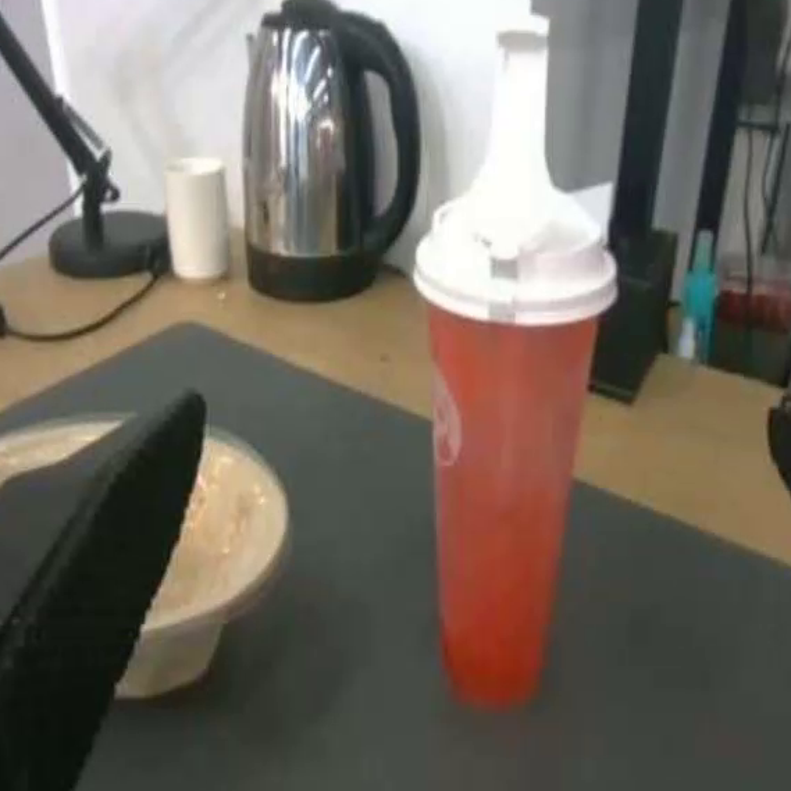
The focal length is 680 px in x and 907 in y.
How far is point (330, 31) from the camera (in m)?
0.696
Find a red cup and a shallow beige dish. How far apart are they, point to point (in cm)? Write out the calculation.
Red cup: pixel (509, 382), depth ~ 27.9 cm
Shallow beige dish: pixel (235, 526), depth ~ 37.6 cm
Difference across the image ~ 15.3 cm
Depth difference = 37.6 - 27.9 = 9.7 cm
Straight-line distance = sqrt(difference across the image**2 + depth difference**2) = sqrt(15.3**2 + 9.7**2) = 18.1 cm
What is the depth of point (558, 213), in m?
0.263
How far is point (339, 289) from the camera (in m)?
0.771
